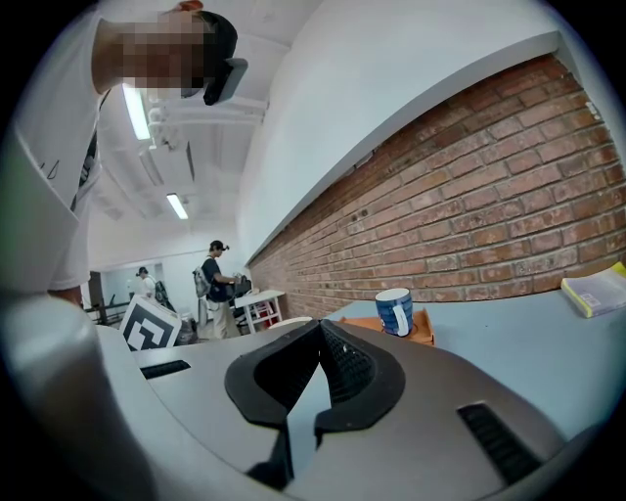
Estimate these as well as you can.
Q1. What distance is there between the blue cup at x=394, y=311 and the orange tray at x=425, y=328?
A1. Around 3.8 in, point to point.

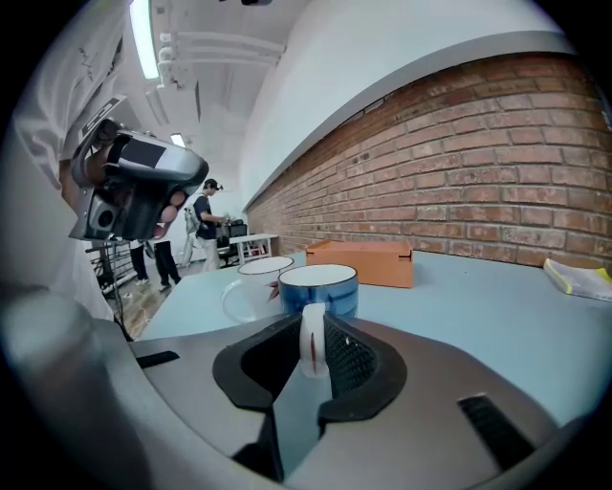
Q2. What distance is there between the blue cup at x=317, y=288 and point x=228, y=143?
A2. Around 168.4 in, point to point.

